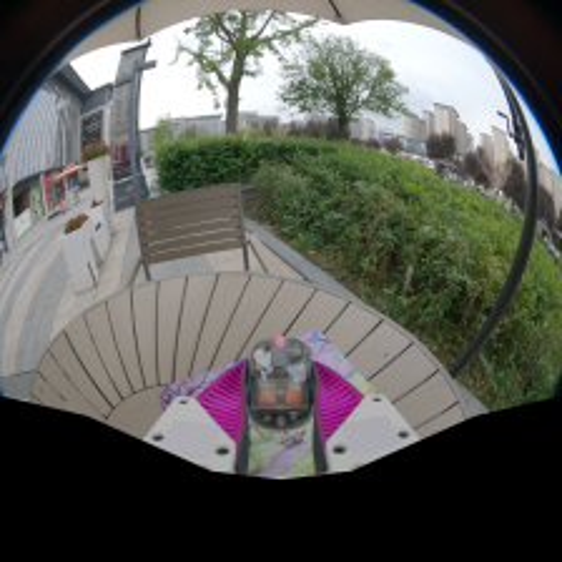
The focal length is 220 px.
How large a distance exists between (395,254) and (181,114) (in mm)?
5173

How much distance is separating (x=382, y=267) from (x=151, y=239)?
1.57 metres

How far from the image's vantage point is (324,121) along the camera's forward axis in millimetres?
4650

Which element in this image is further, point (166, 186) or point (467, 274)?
point (166, 186)

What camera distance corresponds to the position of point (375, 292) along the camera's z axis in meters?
1.59

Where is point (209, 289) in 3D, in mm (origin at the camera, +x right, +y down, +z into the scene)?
(-151, 20, 445)

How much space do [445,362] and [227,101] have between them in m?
5.68

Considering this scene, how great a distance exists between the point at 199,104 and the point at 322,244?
181.23 inches

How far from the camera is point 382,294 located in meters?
1.55

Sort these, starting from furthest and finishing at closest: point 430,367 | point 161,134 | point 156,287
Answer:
point 161,134 > point 156,287 > point 430,367

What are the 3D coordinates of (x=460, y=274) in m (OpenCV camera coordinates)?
(1.045, -0.032, 0.955)

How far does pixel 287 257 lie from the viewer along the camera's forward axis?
2.09 m

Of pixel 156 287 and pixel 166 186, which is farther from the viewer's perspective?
pixel 166 186

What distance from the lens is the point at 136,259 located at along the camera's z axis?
32.34 inches

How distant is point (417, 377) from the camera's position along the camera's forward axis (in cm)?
26.7

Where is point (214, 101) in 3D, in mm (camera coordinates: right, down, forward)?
(-1572, -4202, 3650)

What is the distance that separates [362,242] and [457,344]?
1116 millimetres

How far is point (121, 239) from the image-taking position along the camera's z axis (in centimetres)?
259.5

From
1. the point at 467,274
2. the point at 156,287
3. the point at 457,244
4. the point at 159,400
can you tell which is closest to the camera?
the point at 159,400

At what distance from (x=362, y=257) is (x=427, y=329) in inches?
31.34

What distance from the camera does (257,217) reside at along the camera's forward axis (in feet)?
9.42

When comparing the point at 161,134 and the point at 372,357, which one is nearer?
the point at 372,357

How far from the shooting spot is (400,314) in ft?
4.58
